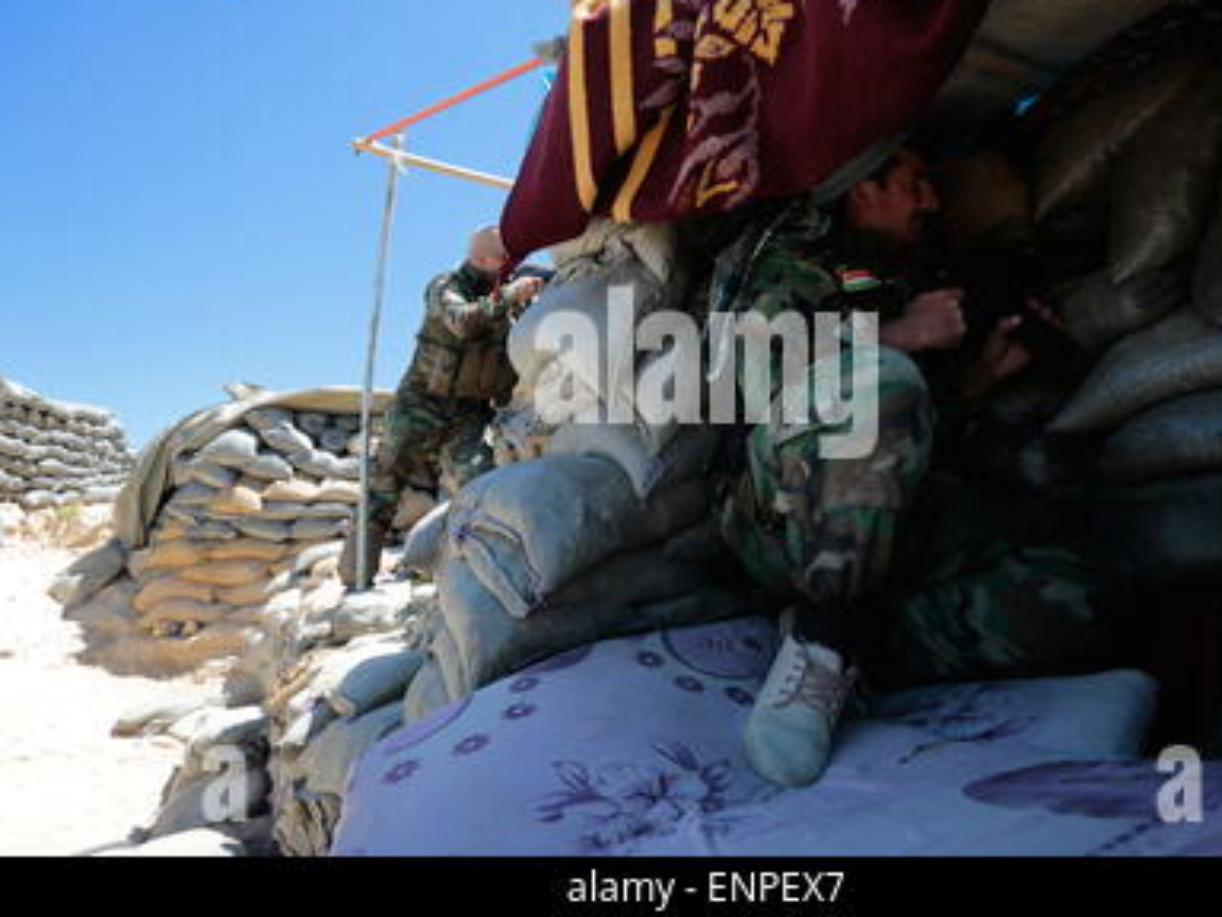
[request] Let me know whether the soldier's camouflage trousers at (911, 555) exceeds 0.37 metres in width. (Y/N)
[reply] Y
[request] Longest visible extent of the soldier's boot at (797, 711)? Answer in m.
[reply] 0.23 metres
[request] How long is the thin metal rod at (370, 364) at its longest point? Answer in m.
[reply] 2.38 metres
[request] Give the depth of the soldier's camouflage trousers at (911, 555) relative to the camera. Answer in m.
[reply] 1.74 metres
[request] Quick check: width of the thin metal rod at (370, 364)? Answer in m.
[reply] 0.03 metres
